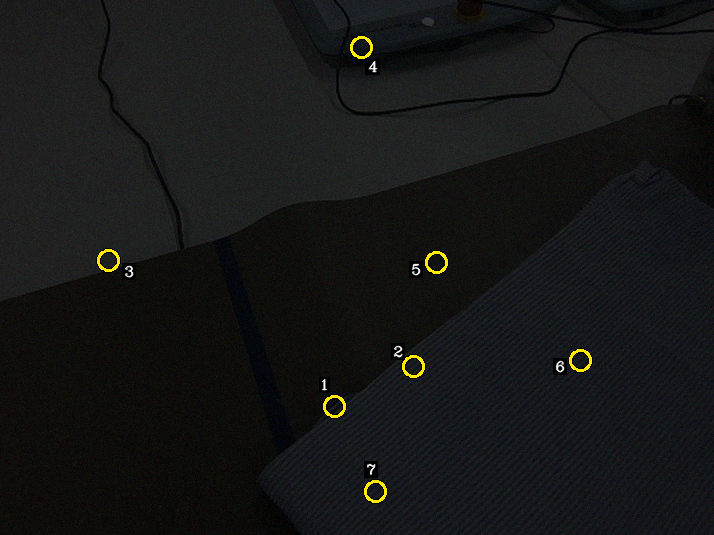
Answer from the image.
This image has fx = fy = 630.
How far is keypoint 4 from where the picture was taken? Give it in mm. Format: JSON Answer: {"estimate_mm": 675}
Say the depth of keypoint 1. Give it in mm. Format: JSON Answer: {"estimate_mm": 327}
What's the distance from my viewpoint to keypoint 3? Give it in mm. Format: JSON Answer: {"estimate_mm": 542}
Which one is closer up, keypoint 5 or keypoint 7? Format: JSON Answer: {"estimate": "keypoint 7"}
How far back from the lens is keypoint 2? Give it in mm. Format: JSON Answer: {"estimate_mm": 338}
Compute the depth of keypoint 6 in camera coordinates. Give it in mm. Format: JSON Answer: {"estimate_mm": 340}
